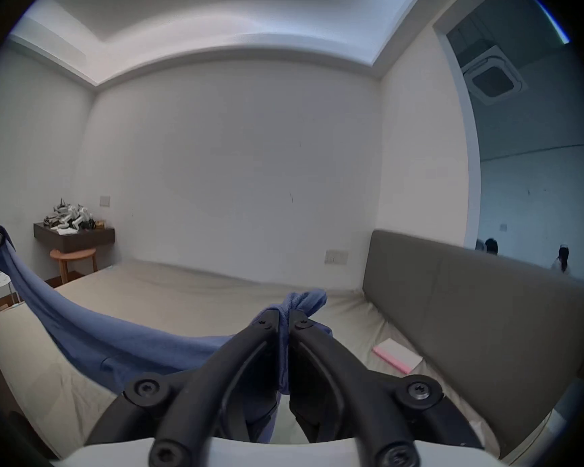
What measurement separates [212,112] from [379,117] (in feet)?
4.51

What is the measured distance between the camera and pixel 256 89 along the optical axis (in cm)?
123.6

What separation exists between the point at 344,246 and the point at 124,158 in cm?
209.4

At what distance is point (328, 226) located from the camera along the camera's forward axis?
4.580 ft

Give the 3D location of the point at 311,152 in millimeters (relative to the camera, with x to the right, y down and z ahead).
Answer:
(146, -595, 1330)

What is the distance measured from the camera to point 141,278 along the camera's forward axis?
40.15 inches

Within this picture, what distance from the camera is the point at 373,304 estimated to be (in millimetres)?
1178

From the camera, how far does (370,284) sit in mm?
1278

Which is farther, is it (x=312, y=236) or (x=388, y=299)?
(x=312, y=236)

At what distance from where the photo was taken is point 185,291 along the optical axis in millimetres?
1031

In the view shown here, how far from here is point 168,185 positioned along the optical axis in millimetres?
1282

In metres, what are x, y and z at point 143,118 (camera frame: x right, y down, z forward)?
(-1.346, -1.052, 1.180)

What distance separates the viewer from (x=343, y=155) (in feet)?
4.41

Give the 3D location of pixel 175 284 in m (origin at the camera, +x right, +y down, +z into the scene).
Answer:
(-0.763, 0.337, 1.077)

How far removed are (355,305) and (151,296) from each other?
1.26 m

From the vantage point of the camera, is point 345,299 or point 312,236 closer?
point 345,299

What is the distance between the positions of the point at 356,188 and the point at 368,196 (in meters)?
0.11

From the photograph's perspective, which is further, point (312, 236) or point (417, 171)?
point (312, 236)

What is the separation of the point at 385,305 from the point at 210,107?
191.5 centimetres

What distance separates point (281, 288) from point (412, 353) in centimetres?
93.5

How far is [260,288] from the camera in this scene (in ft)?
4.19
